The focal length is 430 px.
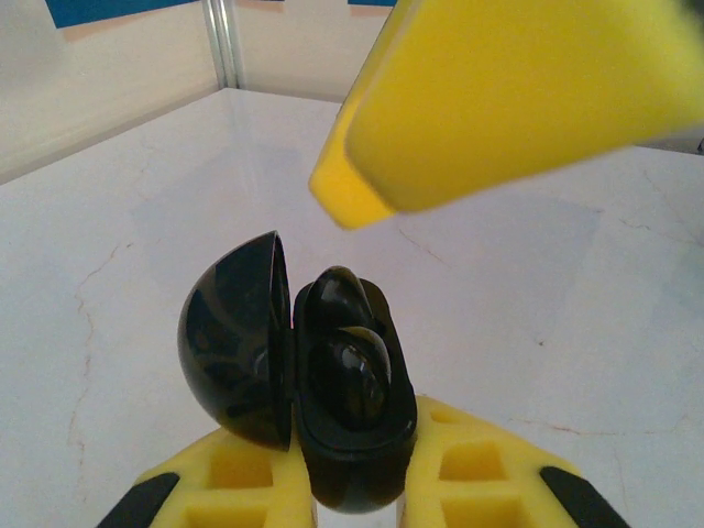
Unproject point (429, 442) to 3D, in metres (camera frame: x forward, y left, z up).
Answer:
(0.069, -0.012, -0.029)

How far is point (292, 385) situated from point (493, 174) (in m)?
0.046

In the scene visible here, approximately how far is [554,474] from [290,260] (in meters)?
0.307

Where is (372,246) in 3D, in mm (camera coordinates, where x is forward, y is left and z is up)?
(367, -17, 14)

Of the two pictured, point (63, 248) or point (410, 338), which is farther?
point (63, 248)

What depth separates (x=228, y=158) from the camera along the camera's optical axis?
1.683 ft

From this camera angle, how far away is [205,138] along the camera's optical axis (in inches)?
22.16

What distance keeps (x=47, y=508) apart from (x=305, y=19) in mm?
686

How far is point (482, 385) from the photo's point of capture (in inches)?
10.05

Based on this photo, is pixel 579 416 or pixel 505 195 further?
pixel 505 195

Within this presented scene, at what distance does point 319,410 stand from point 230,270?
0.091 feet

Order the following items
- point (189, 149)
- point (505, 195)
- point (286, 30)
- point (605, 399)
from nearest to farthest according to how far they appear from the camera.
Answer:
point (605, 399) → point (505, 195) → point (189, 149) → point (286, 30)

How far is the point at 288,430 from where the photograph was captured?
6.8 centimetres

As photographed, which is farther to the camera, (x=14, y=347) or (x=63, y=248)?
(x=63, y=248)

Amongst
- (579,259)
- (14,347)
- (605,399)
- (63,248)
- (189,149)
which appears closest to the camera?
(605,399)

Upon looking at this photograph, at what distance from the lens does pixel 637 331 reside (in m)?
0.286

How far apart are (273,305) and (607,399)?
0.246 metres

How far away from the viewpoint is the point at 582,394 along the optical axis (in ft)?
0.815

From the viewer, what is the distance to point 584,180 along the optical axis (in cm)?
45.2

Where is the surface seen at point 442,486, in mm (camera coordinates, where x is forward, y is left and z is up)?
(59, -12, -31)

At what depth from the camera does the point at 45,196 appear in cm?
45.0

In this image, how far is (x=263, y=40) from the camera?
721 mm
